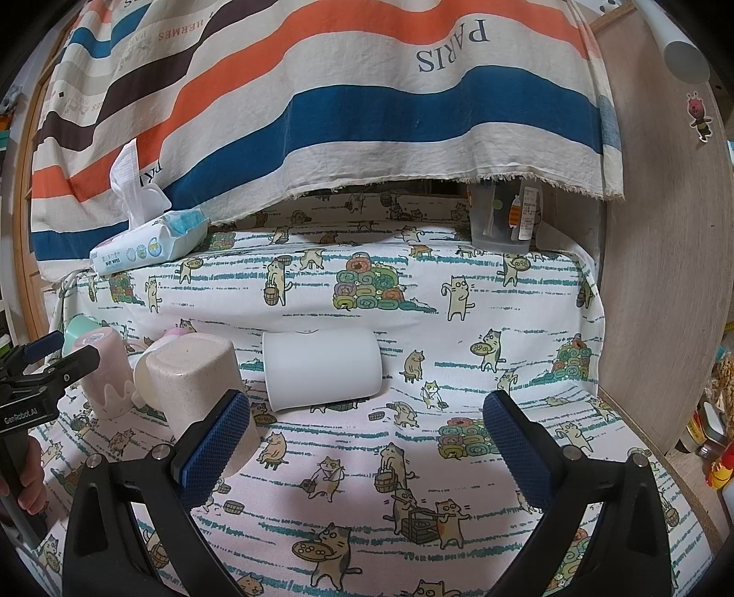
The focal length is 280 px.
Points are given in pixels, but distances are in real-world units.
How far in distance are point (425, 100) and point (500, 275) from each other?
0.738ft

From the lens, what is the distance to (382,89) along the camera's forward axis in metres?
0.23

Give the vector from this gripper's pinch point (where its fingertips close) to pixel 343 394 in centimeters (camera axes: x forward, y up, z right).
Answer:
(13.8, -4.7, -2.4)

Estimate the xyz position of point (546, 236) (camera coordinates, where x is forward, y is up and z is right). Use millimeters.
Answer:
(330, 103, 253)

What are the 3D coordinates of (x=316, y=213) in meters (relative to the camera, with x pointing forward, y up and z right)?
(0.436, 0.157, -0.083)

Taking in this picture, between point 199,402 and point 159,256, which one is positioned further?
point 159,256

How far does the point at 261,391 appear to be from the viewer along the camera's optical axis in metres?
0.30

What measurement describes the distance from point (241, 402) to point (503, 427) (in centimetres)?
10.0

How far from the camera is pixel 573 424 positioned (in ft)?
0.72

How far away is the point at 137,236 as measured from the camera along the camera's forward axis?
11.43 inches

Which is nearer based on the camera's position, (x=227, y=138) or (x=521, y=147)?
(x=521, y=147)

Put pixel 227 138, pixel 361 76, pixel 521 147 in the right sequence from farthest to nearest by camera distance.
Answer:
pixel 227 138, pixel 361 76, pixel 521 147

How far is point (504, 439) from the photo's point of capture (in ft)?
0.29

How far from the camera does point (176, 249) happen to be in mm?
316

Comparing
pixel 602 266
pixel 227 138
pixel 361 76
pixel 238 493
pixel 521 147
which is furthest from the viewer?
pixel 227 138

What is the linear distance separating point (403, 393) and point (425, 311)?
97 mm

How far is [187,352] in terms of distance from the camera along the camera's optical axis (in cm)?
17.9

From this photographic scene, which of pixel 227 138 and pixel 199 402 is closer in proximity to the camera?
pixel 199 402

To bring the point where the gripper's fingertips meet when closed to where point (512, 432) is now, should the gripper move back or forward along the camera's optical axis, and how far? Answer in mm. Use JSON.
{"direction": "back", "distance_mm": 47}

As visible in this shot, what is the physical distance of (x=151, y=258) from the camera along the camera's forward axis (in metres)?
0.30

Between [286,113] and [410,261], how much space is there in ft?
0.72

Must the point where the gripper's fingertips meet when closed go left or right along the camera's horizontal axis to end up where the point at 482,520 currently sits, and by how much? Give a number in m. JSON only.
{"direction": "right", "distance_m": 0.081}

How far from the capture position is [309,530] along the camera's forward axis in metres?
0.14

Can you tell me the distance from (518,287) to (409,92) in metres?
0.26

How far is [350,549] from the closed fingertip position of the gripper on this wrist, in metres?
0.12

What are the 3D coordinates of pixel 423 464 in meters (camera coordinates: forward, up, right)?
(0.208, -0.129, 0.047)

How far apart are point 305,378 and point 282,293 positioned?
103mm
